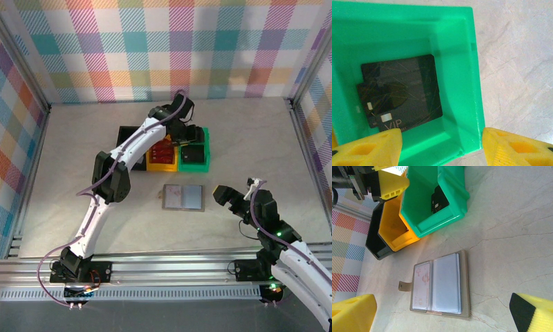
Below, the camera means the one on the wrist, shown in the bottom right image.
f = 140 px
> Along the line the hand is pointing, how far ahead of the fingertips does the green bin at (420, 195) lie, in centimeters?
27.1 centimeters
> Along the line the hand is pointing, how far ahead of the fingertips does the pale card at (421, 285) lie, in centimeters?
15.4 centimeters
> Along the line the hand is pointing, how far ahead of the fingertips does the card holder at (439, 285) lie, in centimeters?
12.3 centimeters
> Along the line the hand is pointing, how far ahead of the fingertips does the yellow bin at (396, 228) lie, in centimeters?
30.2 centimeters
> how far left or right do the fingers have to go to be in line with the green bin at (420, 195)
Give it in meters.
Left 0.051 meters
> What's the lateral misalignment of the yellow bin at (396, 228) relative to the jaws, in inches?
Left 5.1 inches
